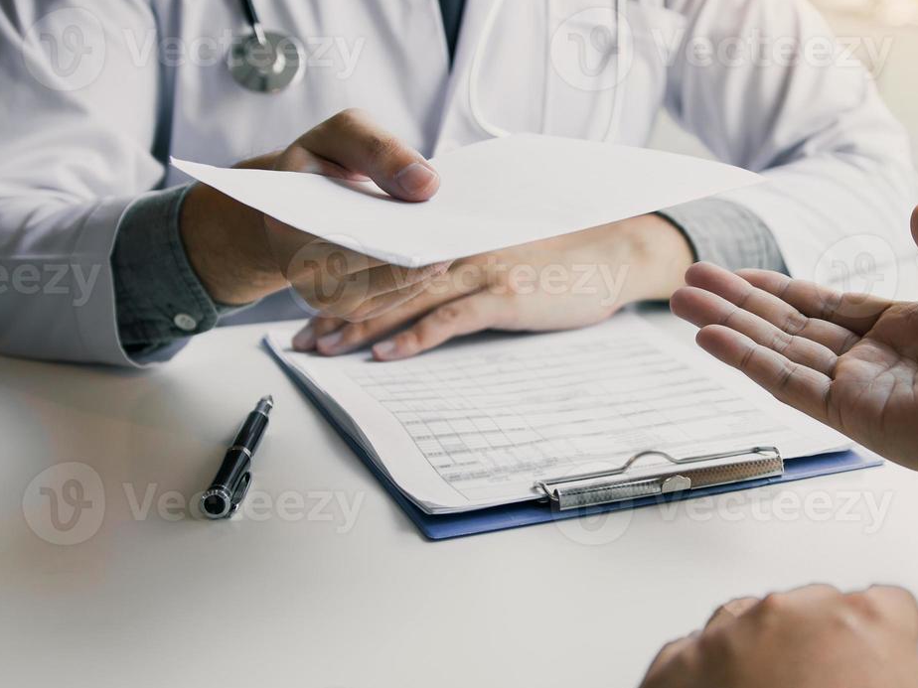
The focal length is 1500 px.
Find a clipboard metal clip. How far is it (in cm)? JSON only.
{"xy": [663, 481], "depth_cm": 67.2}
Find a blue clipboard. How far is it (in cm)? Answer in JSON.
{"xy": [550, 514], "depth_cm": 65.8}
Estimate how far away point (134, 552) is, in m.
0.632
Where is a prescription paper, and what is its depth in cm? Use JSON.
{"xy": [480, 197], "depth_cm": 71.0}
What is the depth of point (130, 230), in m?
0.840
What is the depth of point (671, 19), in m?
1.178
